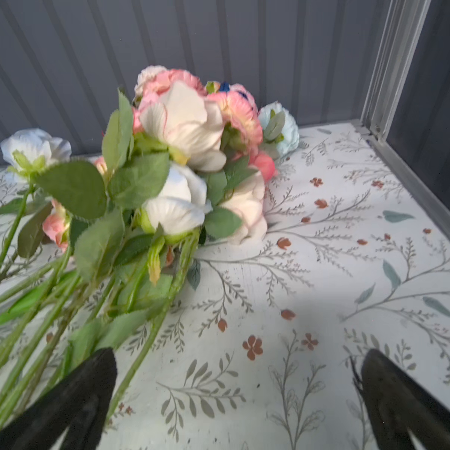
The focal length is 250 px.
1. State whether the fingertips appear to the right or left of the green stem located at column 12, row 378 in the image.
Right.
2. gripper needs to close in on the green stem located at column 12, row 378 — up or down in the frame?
Down.
